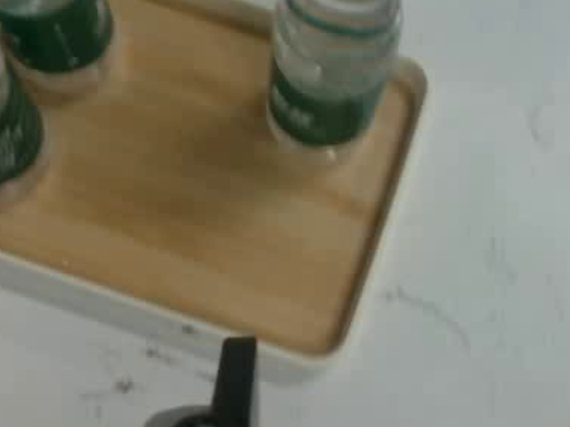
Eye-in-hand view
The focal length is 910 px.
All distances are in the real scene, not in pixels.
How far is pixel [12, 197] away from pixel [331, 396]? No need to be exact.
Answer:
0.21 m
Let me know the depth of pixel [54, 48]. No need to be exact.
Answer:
0.46 m
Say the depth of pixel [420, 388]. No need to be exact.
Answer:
0.49 m
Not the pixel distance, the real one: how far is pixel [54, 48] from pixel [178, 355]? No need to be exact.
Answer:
0.17 m
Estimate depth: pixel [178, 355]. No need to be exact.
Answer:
0.49 m
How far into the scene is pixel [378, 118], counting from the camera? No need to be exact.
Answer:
0.53 m
